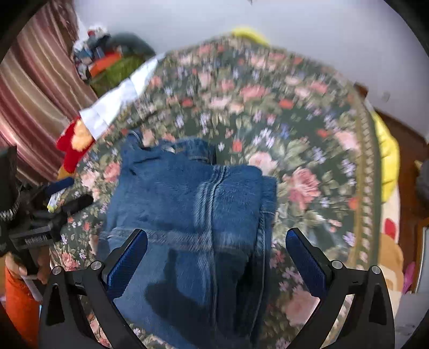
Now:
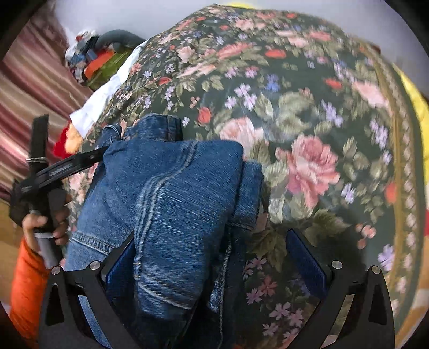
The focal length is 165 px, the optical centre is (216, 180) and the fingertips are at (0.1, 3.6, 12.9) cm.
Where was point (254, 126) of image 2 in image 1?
[272, 159]
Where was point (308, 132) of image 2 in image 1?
[304, 166]
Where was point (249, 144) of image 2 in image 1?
[268, 169]
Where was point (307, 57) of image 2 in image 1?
[307, 109]
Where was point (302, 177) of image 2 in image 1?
[298, 192]
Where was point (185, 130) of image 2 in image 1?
[219, 154]
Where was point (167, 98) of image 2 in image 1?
[203, 124]
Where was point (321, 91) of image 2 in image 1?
[314, 138]
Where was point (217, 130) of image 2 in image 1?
[246, 157]
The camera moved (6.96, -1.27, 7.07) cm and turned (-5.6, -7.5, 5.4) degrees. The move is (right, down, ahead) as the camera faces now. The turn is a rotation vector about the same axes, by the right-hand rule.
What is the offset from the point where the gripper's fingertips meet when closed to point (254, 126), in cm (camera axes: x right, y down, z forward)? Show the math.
Same point in image 1: (272, 159)
Lens distortion: small
Without the rotation = (272, 159) rotated by (5.6, 7.5, -5.4) degrees = (295, 134)
Parallax in x = 295 - 254 = 41 px
Pixels from centre = 295 - 216 = 79 px
Depth = (focal length · move right - pixels from centre · move ahead) / parallax = (165 · 6.96 - 79 · 7.07) / 41 = (1148.4 - 558.53) / 41 = 589.87 / 41 = 14.4 cm
Right of the camera ≈ 3.6 cm
Down from the camera ≈ -5.0 cm
From the fingertips = (right, down, depth) - fingertips = (3.6, -5.0, 14.4) - (0.1, 3.6, 12.9) = (3.5, -8.6, 1.5) cm
Would the fingertips close on that exact spot? no
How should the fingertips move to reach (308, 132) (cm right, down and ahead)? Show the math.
Same point in image 1: (304, 166)
Lens distortion: too large to triangulate
Depth by eye ≈ 11.8 cm
Right of the camera ≈ 7.7 cm
Down from the camera ≈ -4.0 cm
From the fingertips = (right, down, depth) - fingertips = (7.7, -4.0, 11.8) - (0.1, 3.6, 12.9) = (7.6, -7.6, -1.1) cm
Would the fingertips close on that exact spot? no
